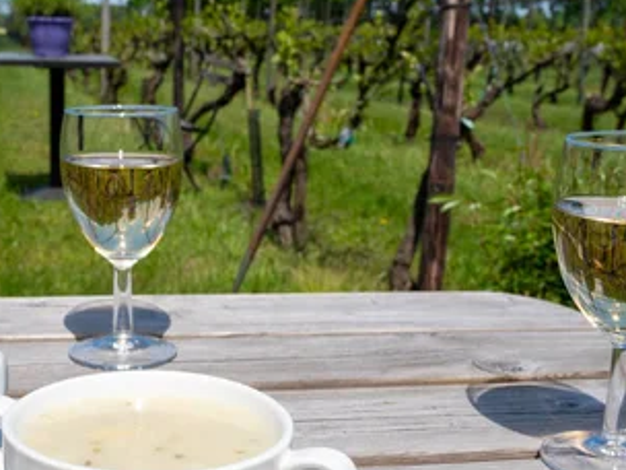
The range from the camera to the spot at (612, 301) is 661 millimetres.
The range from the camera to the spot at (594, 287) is 662 millimetres.
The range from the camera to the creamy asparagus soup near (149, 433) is 540 millimetres.
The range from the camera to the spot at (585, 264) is 662 millimetres.
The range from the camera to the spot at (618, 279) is 653 millimetres.
